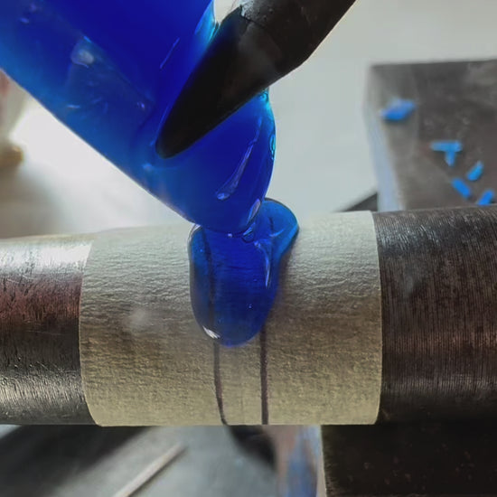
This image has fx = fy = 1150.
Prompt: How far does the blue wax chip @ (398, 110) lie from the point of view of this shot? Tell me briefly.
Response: It's 0.133 meters away.

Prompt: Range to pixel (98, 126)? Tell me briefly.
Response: Depth: 0.079 meters.

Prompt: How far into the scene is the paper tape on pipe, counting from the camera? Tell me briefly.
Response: Depth: 0.091 meters.

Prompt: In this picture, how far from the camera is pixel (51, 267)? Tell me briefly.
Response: The camera is 0.095 meters from pixel (51, 267).

